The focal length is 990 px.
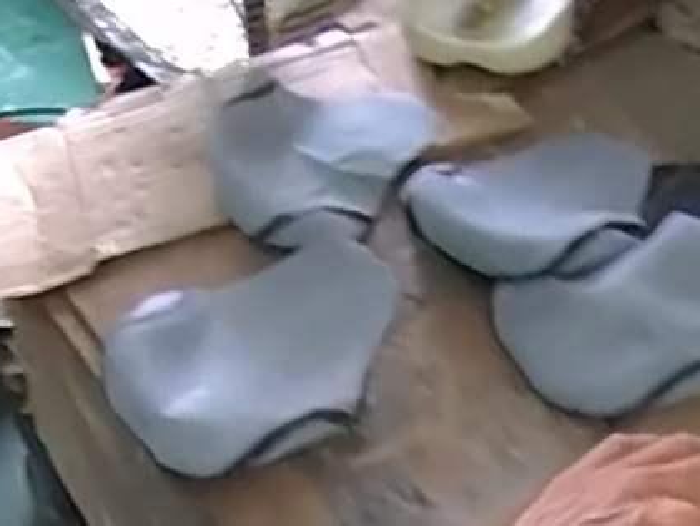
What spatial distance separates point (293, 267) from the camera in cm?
94.8

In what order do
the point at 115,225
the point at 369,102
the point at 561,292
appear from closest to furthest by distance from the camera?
the point at 561,292
the point at 115,225
the point at 369,102

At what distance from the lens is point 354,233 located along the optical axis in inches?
38.84

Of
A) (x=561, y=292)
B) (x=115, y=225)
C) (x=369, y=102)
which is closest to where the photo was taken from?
(x=561, y=292)

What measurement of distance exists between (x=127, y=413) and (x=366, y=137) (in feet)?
1.470

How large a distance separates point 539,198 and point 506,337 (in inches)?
7.30

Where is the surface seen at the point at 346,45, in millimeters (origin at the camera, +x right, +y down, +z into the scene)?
(-4, -269, 1225)

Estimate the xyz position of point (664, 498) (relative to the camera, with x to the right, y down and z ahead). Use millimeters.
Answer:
(125, 93, 393)

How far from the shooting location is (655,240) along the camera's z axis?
3.045ft

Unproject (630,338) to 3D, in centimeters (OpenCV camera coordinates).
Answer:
(24.0, 6.5, 84.7)

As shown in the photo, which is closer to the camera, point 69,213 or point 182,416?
point 182,416

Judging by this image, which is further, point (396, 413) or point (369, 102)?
point (369, 102)

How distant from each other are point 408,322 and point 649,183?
0.311 m

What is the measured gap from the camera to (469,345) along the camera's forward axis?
0.885 metres

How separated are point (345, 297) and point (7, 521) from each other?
101.1cm

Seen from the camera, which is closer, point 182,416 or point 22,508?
point 182,416

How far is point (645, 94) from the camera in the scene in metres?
1.144

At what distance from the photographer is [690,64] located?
116.5 cm

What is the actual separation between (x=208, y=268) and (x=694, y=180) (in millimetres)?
506

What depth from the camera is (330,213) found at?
0.997 meters

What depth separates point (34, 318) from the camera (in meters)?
1.046

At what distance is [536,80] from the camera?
1142 mm

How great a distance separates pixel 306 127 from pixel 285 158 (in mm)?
79
